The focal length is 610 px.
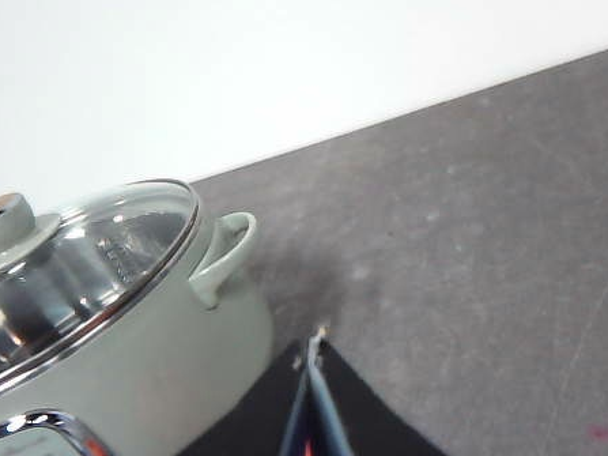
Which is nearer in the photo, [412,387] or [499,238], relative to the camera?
[412,387]

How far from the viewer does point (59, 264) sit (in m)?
0.41

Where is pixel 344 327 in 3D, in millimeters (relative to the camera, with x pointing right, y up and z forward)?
(31, -76, 469)

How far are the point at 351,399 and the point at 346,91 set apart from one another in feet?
2.42

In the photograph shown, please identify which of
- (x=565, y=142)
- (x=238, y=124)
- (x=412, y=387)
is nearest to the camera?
(x=412, y=387)

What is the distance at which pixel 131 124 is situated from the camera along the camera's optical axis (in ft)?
2.91

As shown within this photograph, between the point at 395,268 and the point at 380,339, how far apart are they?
0.09m

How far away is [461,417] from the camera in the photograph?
1.157ft

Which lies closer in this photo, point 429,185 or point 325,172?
point 429,185

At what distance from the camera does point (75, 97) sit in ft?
2.87

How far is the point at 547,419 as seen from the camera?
328 mm

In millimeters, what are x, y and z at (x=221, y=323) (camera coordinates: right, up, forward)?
(-52, -60, 386)

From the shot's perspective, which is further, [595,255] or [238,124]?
[238,124]

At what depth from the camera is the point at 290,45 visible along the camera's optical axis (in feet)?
2.58

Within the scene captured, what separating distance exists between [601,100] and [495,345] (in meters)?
0.34

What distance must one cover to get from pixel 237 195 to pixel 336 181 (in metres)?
0.15

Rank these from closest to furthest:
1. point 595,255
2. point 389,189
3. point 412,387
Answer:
1. point 412,387
2. point 595,255
3. point 389,189

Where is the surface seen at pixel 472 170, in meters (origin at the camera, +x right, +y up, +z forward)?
(0.164, 0.056, 0.595)

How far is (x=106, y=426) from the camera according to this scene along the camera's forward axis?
332 mm

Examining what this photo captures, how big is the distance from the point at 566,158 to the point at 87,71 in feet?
2.07

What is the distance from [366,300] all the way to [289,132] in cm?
42.0

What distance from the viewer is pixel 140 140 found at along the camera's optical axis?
90.1cm

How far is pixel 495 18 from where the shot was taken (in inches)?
28.59
